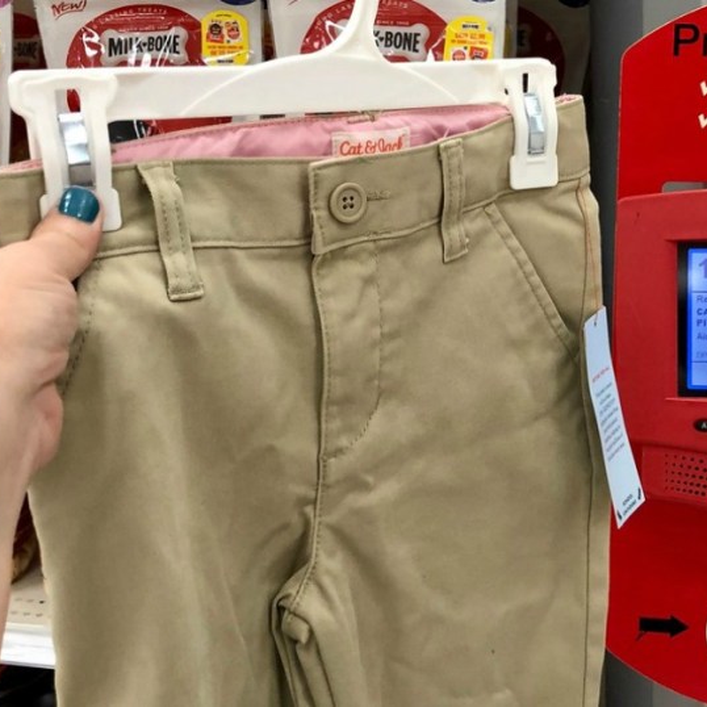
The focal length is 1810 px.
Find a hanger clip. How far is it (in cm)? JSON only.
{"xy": [534, 126], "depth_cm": 82.0}
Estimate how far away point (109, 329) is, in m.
0.70
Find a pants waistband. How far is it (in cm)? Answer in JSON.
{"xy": [298, 192], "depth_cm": 74.8}
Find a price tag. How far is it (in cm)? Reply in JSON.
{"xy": [610, 421], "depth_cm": 86.5}
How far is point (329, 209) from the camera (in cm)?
75.2
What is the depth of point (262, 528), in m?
0.76
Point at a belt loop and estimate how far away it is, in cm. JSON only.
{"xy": [172, 231], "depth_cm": 71.4}
